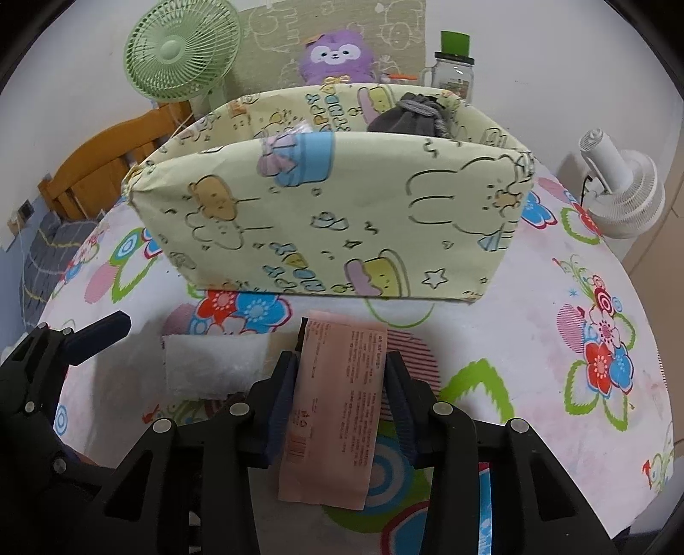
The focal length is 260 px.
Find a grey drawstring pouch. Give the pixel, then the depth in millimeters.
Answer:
[411, 115], 152 millimeters

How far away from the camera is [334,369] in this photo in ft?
0.369

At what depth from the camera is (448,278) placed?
0.131 m

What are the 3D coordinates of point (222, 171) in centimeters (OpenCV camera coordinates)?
(-4.5, -4.7, 8.7)

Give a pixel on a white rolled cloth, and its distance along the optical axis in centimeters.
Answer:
[213, 367], 12.0 centimeters

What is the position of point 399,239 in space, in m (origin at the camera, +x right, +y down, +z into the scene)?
(0.026, -0.023, 0.113)

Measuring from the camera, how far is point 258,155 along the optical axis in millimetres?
83

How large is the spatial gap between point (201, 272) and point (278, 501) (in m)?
0.132

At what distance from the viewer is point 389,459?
0.334 feet

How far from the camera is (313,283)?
0.473 ft

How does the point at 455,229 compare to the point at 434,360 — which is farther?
the point at 434,360

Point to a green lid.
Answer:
(455, 44)

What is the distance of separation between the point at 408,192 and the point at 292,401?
9.7cm

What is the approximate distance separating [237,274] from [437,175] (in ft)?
0.379

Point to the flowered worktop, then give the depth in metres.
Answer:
(556, 376), 0.112 metres

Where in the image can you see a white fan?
[620, 191]

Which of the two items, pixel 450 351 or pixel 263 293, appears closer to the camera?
pixel 450 351

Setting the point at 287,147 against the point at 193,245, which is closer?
the point at 287,147

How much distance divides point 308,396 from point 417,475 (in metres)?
0.064

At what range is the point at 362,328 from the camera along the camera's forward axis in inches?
4.69

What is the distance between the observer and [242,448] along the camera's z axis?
0.062 m

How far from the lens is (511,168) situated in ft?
0.248

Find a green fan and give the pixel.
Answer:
(182,49)
